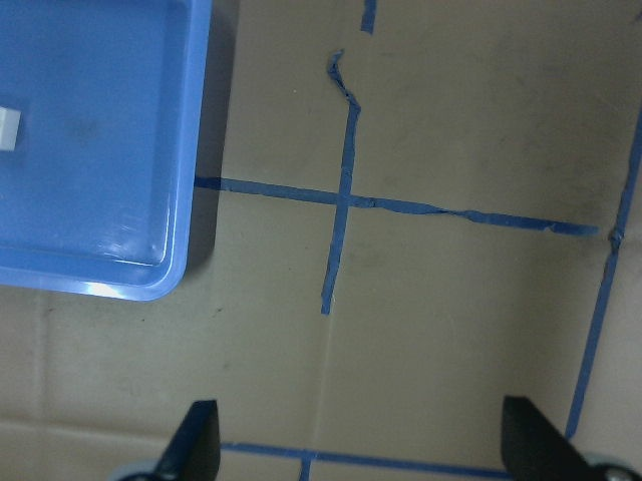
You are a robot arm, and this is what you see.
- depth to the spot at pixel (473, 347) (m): 0.415
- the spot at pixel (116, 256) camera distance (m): 0.398
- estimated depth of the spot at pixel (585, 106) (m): 0.382
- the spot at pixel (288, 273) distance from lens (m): 0.402
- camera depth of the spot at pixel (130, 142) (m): 0.382
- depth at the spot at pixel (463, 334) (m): 0.413
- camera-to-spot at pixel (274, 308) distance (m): 0.407
